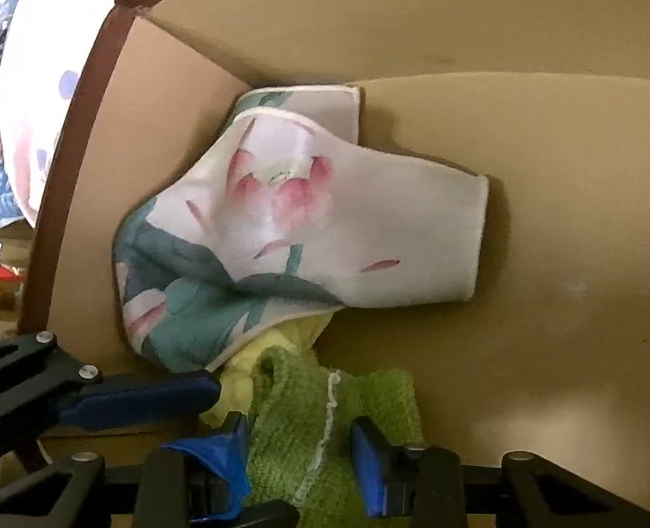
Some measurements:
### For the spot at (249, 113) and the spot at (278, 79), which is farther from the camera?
spot at (278, 79)

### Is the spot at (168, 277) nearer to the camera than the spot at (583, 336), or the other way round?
spot at (583, 336)

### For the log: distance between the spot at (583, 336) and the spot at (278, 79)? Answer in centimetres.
19.2

